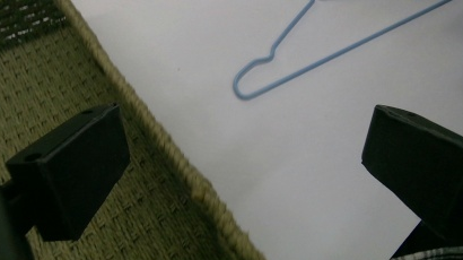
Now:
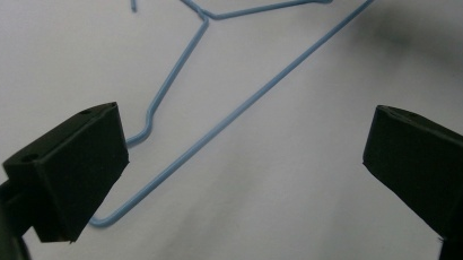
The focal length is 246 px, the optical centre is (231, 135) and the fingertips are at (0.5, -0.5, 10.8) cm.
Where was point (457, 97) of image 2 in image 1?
out of view
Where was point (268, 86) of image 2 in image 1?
[354, 45]
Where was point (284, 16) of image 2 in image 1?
[372, 2]
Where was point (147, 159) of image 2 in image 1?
[271, 71]
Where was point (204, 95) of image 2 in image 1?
[309, 43]
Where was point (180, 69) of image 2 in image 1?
[294, 25]
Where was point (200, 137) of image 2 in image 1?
[304, 66]
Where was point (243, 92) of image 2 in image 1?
[336, 46]
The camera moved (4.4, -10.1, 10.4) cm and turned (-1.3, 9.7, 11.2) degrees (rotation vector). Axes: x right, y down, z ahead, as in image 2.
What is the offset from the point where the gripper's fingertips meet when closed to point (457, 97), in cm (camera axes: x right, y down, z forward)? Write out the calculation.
Match in image 1: out of view, so can't triangulate
Estimated depth ~ 23.9 cm
Right of the camera ~ 22.2 cm
Down from the camera ~ -3.7 cm
From the fingertips = (right, down, depth) - fingertips = (22.2, -3.7, 23.9) - (0.5, -0.5, 10.8) = (21.7, -3.2, 13.1) cm
Between the fingers? no
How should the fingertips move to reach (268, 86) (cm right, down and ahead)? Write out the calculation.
Match in image 1: (354, 45)
Lens distortion: small
Corrected for the turn = (354, 45) rotated by (1.3, -9.7, -11.2) degrees = (288, 27)
Disparity in y = 27 - 86 = -59 px
Pixels from centre = 27 - 135 = -108 px
Depth = (focal length * move down - pixels from centre * move ahead) / disparity = (246 * (-10.1) - (-108) * 10.4) / (-59) = (-2484.6 - (-1123.2)) / (-59) = -1361.4 / (-59) = 23.1 cm
Right of the camera = (x - centre x) * depth / focal length = (268 - 231) * 23.1 / 246 = 3.5 cm
Down from the camera = (y - centre y) * depth / focal length = (86 - 135) * 23.1 / 246 = -4.6 cm
From the fingertips = (right, down, depth) - fingertips = (3.5, -4.6, 23.1) - (0.5, -0.5, 10.8) = (3.0, -4.1, 12.3) cm
Between the fingers? no
